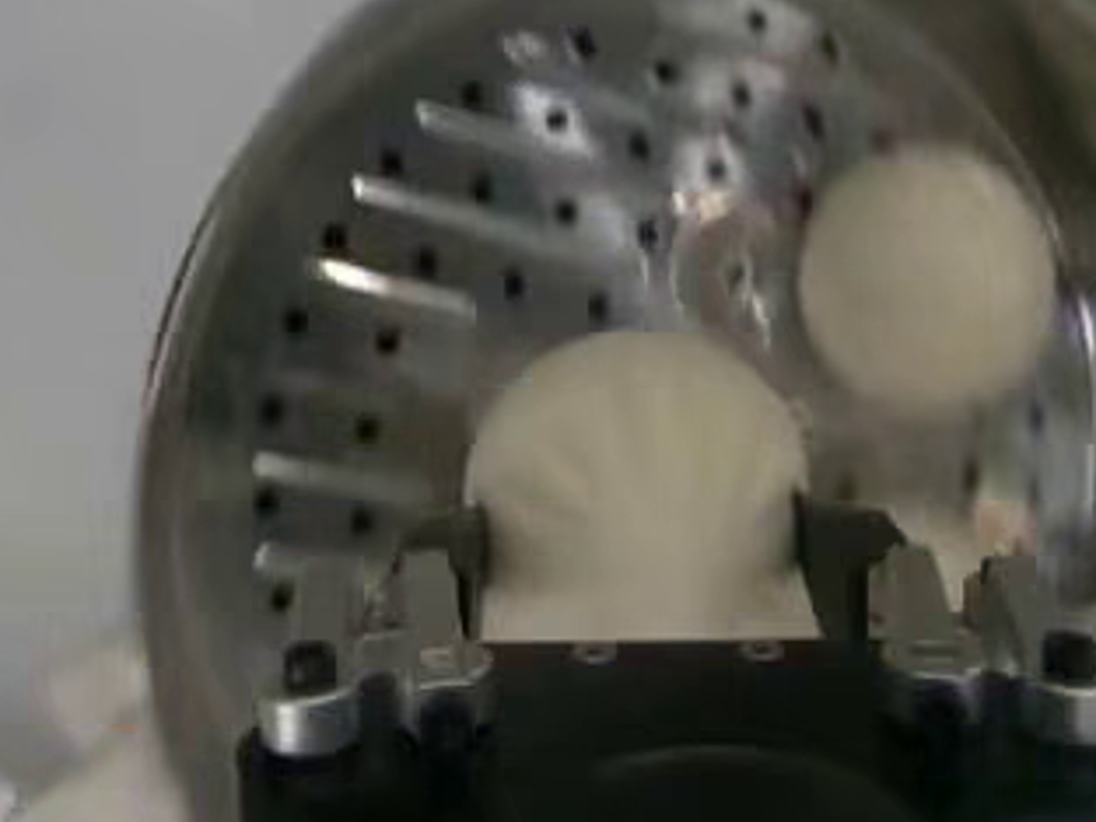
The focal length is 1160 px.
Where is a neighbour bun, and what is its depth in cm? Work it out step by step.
Location: (926, 281)
Opposite edges: (926, 145), (926, 421)
Size in pixels = 421 − 145 = 276 px
Actual size ≈ 8.1 cm
Distance = focal length × actual size ÷ size in pixels = 1160 × 8.1 ÷ 276 = 34.0 cm
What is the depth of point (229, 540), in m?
0.284
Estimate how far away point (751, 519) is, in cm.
21.8
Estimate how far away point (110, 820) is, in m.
0.233
